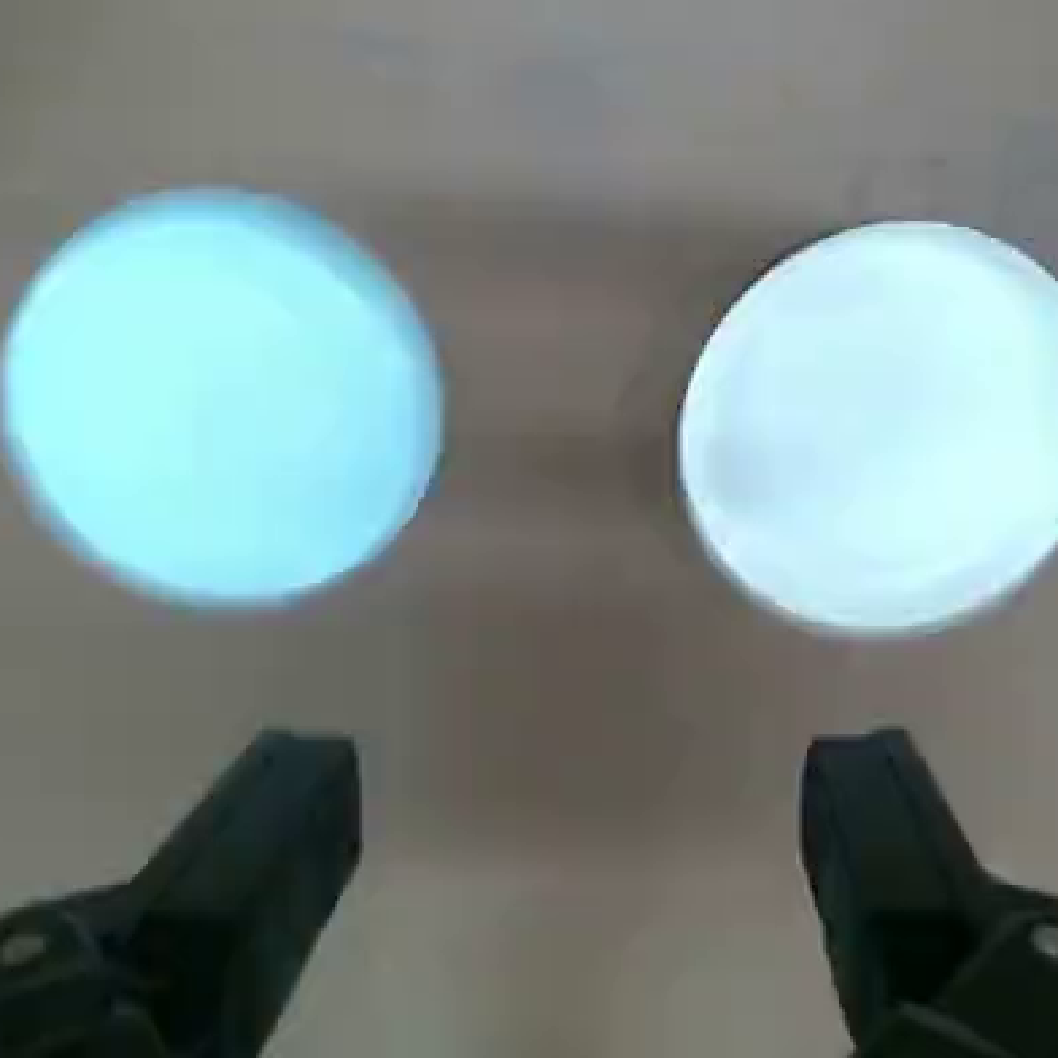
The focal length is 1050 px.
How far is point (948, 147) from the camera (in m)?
0.428
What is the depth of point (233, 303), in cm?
40.3
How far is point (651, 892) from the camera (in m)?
0.537
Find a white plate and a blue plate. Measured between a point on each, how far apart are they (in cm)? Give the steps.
White plate: pixel (889, 427), depth ≈ 46.2 cm
Blue plate: pixel (222, 392), depth ≈ 41.4 cm
Offset in the image plane ≈ 27.6 cm
Depth offset = 46.2 - 41.4 = 4.8 cm
Total distance = sqrt(offset in the image plane^2 + depth offset^2) = sqrt(27.6^2 + 4.8^2) = 28.0 cm
